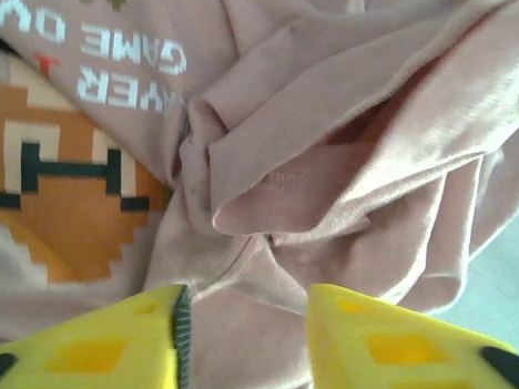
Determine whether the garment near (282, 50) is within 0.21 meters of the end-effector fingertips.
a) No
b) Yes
b)
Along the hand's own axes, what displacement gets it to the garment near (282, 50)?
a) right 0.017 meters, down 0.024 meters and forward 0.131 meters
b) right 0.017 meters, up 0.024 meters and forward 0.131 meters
b)
